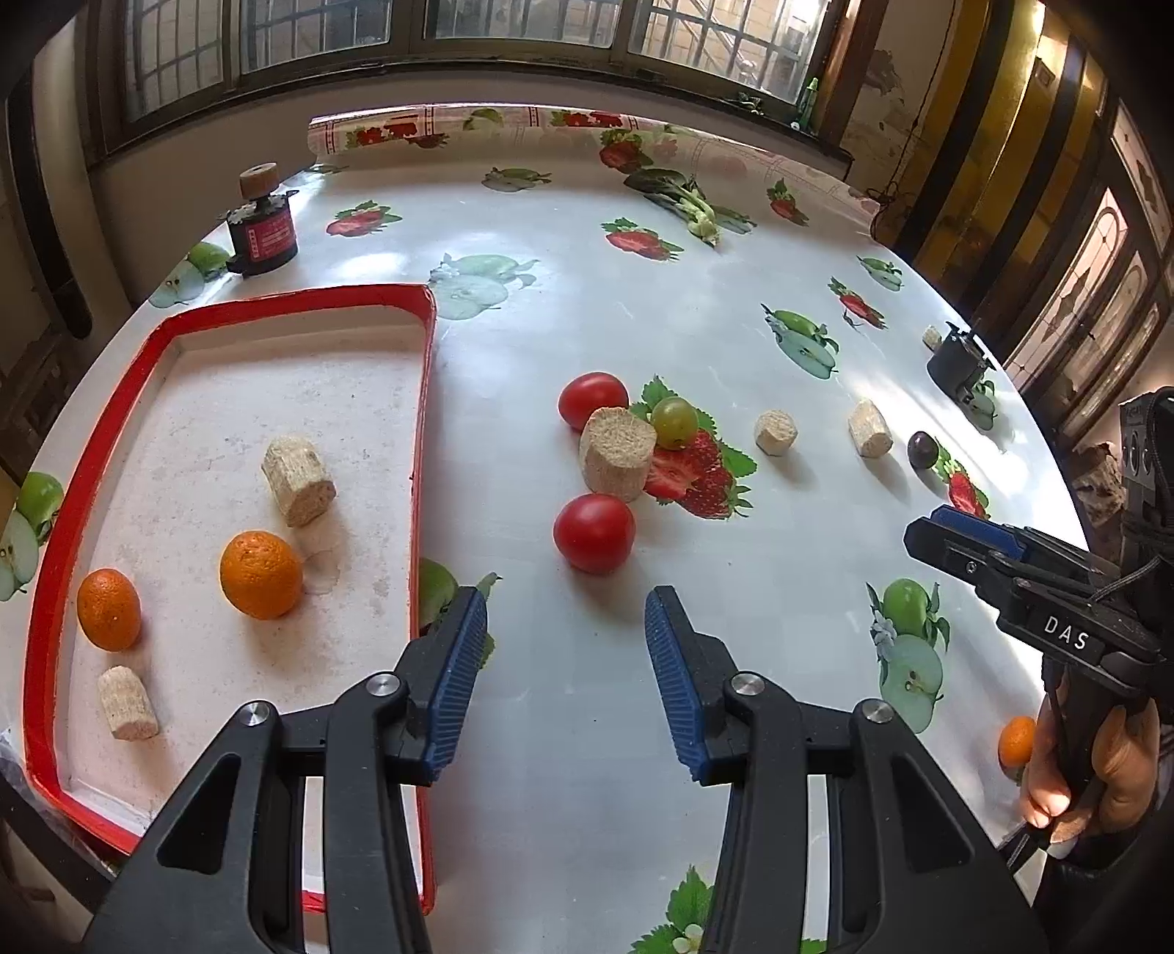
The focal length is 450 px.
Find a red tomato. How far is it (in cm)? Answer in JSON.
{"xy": [596, 525], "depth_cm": 17.3}
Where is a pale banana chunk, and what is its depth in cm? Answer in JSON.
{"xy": [299, 481], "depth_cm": 16.0}
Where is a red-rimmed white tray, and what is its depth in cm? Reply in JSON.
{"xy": [332, 365], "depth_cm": 23.3}
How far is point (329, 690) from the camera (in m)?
0.141
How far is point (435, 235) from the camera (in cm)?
34.0
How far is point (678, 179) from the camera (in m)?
0.448
